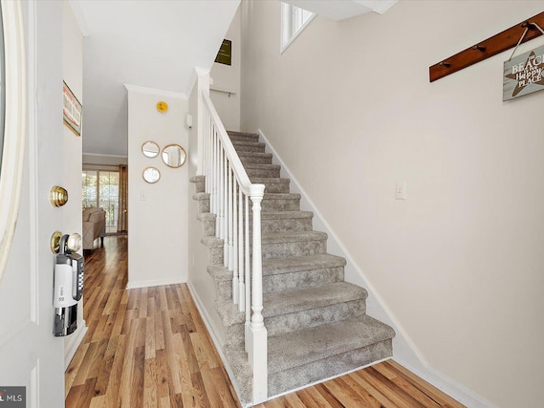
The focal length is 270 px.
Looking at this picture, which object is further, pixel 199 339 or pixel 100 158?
pixel 100 158

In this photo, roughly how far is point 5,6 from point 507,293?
6.57 feet

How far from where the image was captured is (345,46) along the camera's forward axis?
2.35 metres

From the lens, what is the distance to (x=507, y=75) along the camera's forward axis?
4.21 ft

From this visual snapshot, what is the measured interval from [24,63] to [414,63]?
1.95 meters

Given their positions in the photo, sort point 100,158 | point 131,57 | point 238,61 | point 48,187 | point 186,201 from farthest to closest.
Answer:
point 100,158, point 238,61, point 186,201, point 131,57, point 48,187

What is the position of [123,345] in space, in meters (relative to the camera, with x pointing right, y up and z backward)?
(-1.10, -1.05, -1.95)

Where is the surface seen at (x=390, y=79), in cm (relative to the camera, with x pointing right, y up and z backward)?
(83, 88, -189)

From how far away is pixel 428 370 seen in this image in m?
1.63

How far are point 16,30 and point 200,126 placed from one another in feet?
7.52

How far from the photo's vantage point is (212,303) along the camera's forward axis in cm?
204

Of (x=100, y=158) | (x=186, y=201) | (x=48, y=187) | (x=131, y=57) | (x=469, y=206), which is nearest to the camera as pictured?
(x=48, y=187)

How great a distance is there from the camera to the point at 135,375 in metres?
1.63

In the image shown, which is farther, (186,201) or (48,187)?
(186,201)

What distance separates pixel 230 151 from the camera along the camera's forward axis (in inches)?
70.8

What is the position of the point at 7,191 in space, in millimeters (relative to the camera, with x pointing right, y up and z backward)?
(-516, 24, -505)

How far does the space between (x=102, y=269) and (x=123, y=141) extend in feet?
10.3

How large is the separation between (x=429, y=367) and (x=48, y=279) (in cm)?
197

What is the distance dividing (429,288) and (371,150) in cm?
103

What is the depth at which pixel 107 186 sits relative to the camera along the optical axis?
8.17 metres

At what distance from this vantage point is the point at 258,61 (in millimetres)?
4351

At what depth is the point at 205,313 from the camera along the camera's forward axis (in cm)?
235
